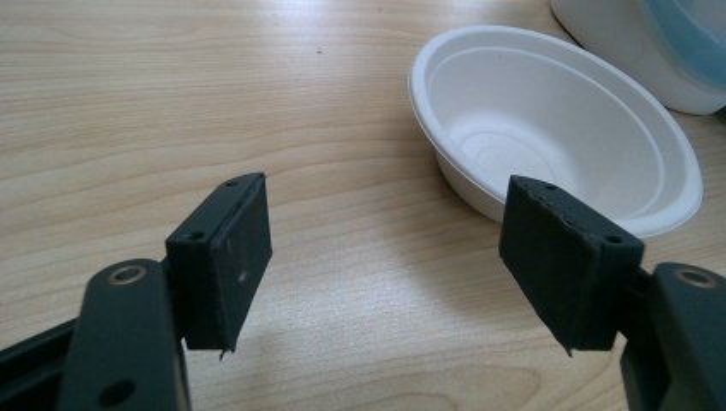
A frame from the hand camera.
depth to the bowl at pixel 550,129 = 8.5 inches
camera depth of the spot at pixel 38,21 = 8.3 inches
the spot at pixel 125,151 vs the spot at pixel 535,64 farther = The spot at pixel 535,64
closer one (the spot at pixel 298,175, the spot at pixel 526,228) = The spot at pixel 526,228
